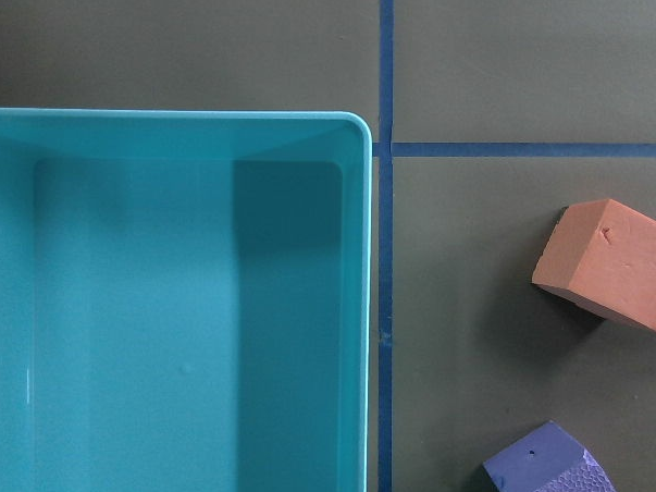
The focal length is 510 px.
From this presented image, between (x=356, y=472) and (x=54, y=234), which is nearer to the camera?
(x=356, y=472)

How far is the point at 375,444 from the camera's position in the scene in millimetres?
368

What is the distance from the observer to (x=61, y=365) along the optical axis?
14.21 inches

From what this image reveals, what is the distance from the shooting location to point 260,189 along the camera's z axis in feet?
1.183

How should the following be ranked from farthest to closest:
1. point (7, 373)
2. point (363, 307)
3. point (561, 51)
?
point (561, 51) → point (7, 373) → point (363, 307)

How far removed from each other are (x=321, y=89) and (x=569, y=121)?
179mm

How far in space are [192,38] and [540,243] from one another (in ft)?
0.946

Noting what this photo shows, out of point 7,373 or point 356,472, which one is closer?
point 356,472

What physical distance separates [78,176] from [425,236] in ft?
0.823

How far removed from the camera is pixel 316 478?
366mm

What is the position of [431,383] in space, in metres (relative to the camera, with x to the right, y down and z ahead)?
(0.075, 0.100, 0.367)

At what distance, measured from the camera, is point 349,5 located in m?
0.359

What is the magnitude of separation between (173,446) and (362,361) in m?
0.183

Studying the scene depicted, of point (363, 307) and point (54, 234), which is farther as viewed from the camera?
point (54, 234)

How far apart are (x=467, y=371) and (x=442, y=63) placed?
0.728 ft

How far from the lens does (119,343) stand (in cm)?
36.1

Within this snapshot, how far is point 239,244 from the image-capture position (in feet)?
1.184

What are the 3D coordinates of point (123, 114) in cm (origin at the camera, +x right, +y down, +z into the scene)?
(-10.6, -6.8, 26.1)

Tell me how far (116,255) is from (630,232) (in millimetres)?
338

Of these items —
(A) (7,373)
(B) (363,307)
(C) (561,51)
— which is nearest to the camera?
(B) (363,307)

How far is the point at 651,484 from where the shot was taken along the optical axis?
37.1 cm

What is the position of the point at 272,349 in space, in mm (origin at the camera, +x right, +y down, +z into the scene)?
(-40, 75, 363)

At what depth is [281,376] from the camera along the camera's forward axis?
364mm
